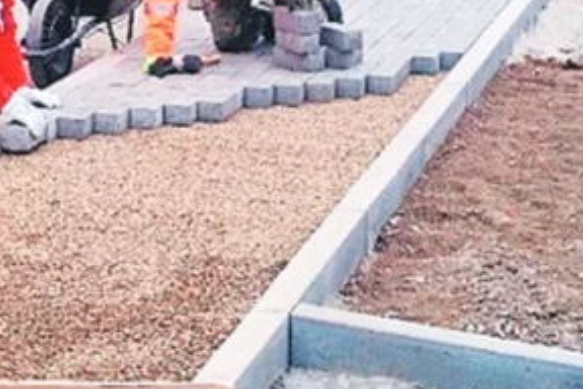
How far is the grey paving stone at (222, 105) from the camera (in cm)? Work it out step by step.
Opposite edges: (196, 105), (241, 105)
True size ≈ 19.0 cm
Size in the image = 241 − 196 = 45 px
Focal length ≈ 1810 px
Depth = focal length × true size / size in the image = 1810 × 19.0 / 45 = 764.2 cm
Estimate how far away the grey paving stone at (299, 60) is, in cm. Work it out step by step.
Opposite edges: (273, 59), (325, 59)
True size ≈ 23.9 cm
Size in the image = 325 − 273 = 52 px
Depth = focal length × true size / size in the image = 1810 × 23.9 / 52 = 831.9 cm
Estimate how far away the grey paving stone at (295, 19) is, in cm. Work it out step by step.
Opposite edges: (272, 19), (326, 21)
True size ≈ 23.9 cm
Size in the image = √((326 − 272)² + (21 − 19)²) = 54 px
Depth = focal length × true size / size in the image = 1810 × 23.9 / 54 = 801.1 cm
